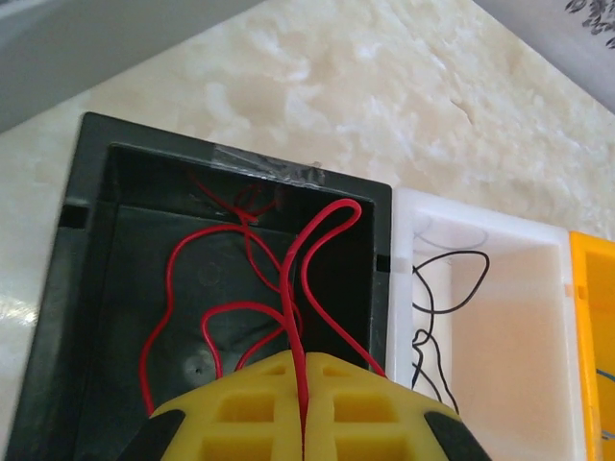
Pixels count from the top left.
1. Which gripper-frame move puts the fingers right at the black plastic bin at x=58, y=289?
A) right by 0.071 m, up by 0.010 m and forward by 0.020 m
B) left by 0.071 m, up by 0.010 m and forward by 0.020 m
B
